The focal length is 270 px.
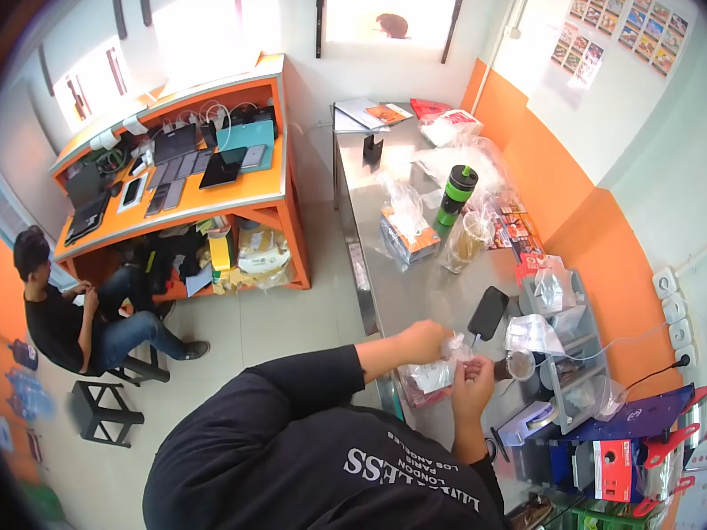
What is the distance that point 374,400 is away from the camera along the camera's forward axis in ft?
4.291

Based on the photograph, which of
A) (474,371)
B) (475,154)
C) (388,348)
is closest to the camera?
(388,348)

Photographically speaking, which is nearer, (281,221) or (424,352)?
(424,352)

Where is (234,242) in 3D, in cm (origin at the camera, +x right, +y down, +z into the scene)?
(-66.7, -12.7, 141.0)

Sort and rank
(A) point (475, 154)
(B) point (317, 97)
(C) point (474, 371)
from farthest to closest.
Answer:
(B) point (317, 97), (A) point (475, 154), (C) point (474, 371)

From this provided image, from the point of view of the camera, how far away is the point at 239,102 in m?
1.076

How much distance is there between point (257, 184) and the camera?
0.943 m

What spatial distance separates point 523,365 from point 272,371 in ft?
1.941

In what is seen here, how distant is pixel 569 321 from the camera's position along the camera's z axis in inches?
25.06

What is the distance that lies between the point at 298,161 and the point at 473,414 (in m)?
1.660

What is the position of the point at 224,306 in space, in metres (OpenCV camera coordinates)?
(-0.822, 0.258, 1.567)

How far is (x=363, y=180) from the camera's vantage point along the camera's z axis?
102.8 centimetres

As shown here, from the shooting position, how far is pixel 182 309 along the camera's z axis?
152.3cm

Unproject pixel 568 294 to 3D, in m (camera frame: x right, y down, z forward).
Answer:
(0.664, 0.091, 0.643)

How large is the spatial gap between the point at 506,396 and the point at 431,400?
3.204 ft

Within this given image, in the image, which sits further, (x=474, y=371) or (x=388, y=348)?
(x=474, y=371)

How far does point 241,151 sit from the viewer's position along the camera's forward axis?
103.1cm

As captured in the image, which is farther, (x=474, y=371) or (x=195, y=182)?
(x=195, y=182)

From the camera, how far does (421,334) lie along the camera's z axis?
44.5 centimetres

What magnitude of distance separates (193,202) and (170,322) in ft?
3.257

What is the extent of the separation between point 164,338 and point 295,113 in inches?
55.27

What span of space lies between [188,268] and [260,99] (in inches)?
40.75

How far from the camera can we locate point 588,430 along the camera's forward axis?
0.405 metres
